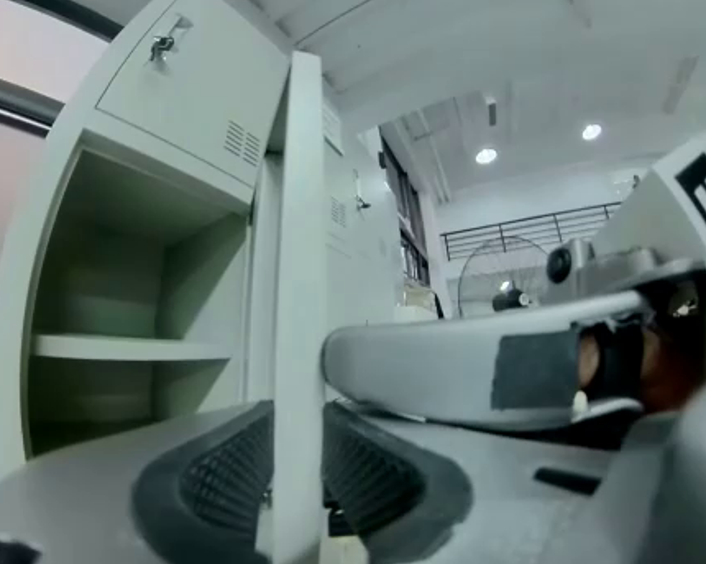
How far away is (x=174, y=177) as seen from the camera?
24.3 cm

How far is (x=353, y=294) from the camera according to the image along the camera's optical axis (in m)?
0.591

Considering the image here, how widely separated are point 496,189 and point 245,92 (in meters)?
6.892

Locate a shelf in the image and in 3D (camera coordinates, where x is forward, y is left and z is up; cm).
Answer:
(133, 348), at (20.5, 24.0, -7.6)

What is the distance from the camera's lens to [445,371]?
0.226ft

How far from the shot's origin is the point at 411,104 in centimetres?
145.4

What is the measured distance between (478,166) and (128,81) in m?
6.718

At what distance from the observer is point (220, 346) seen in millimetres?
318

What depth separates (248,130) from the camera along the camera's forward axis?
13.57 inches

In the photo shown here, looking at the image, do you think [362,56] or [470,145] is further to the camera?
[470,145]

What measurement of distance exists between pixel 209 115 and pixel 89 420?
665 millimetres

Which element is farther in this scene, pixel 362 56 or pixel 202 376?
pixel 362 56

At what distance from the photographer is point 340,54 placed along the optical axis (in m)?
1.288

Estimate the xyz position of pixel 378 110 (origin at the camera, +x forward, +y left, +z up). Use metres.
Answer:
(1.512, -0.210, 1.160)

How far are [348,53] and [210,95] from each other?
1577mm

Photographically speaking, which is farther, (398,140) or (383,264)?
(398,140)

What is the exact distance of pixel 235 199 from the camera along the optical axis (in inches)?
12.41

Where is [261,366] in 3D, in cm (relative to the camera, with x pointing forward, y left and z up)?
(31.1, 12.1, -11.7)
